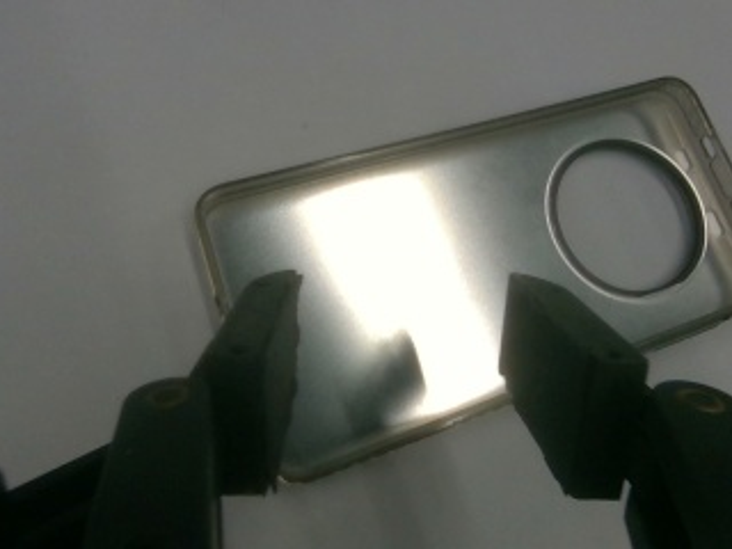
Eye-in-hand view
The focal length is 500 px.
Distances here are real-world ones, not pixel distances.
Measured point to point, point (83, 92) and point (589, 188) are 15.8 cm apart.
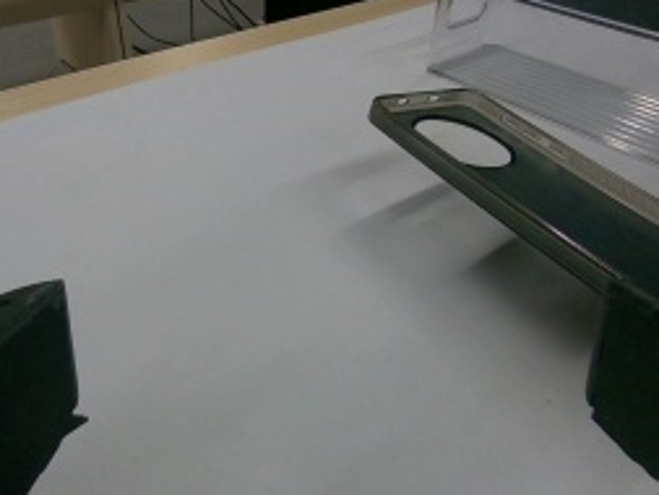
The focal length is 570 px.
Measured point to point, point (121, 188) and point (266, 16) are 147.5 cm apart.
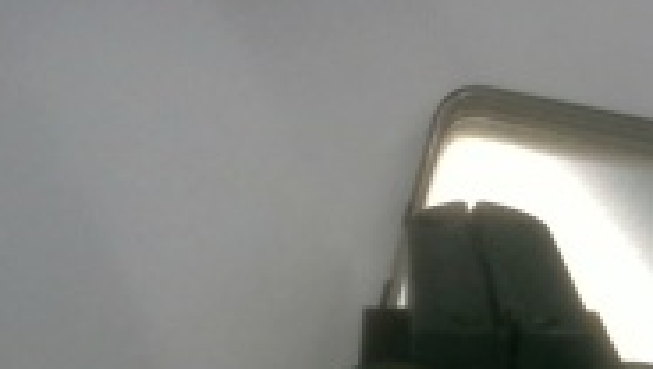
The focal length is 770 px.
Measured point to point, point (395, 211) and point (551, 72) are 4.8 cm apart.
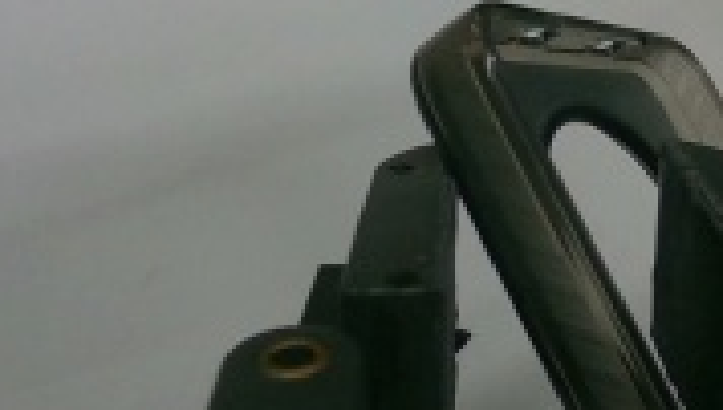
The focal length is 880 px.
Measured point to point, point (282, 225) and point (590, 298) are 13.7 cm apart.
